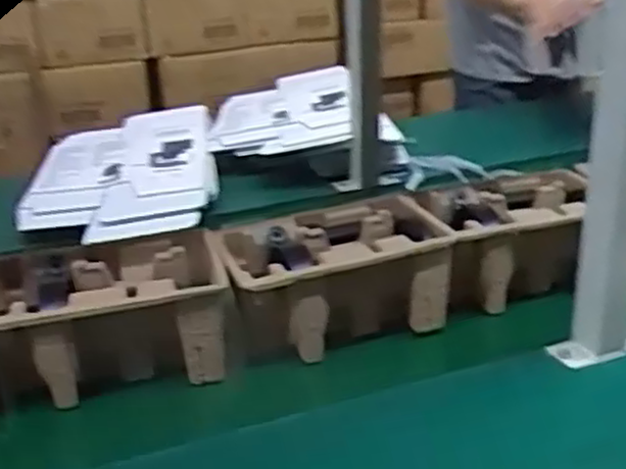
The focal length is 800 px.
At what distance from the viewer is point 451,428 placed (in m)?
0.668

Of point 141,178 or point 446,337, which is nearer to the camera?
point 446,337

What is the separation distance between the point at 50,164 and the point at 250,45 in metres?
1.008

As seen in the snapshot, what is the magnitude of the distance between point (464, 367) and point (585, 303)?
146 millimetres

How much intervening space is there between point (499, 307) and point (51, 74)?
1.576 meters

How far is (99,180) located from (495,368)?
699 millimetres

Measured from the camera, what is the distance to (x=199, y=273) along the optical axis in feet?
2.514

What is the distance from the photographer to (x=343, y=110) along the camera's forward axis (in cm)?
141.5

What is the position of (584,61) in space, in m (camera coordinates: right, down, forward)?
(0.551, -0.351, 1.623)

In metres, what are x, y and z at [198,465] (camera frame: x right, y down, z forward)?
(-0.092, 0.187, 0.648)

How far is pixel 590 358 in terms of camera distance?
76.8cm

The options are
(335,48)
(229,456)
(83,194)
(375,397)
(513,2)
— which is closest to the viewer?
(229,456)

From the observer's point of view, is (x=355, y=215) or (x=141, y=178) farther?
(x=141, y=178)

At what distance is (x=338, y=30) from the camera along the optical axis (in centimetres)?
227.7

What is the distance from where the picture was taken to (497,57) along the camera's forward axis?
5.872 ft

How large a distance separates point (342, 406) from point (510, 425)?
14.7cm

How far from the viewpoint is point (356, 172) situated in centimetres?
128.0

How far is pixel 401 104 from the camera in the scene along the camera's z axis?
2.718m

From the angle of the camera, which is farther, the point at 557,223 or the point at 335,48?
the point at 335,48

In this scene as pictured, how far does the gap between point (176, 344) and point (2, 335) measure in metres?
0.154

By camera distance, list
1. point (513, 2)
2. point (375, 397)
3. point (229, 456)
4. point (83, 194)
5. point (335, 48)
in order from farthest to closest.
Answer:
1. point (335, 48)
2. point (513, 2)
3. point (83, 194)
4. point (375, 397)
5. point (229, 456)

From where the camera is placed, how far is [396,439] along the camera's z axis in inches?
25.97

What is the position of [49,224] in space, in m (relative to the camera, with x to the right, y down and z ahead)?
(-0.368, -0.014, 1.122)
